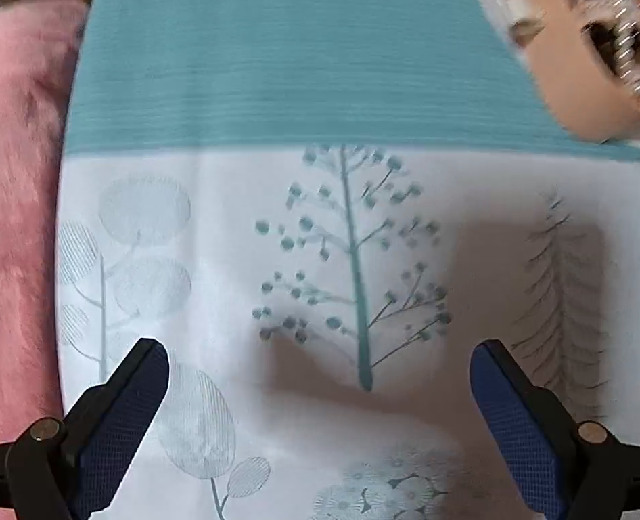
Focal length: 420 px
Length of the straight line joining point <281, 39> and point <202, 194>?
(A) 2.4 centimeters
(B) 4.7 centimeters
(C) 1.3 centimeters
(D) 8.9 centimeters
D
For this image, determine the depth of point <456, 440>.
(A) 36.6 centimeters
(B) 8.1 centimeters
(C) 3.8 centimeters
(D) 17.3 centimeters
D
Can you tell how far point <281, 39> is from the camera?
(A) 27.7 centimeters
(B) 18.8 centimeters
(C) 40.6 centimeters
B
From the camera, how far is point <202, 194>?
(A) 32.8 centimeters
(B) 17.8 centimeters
B
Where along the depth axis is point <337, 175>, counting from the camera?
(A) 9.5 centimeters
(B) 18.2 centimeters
B
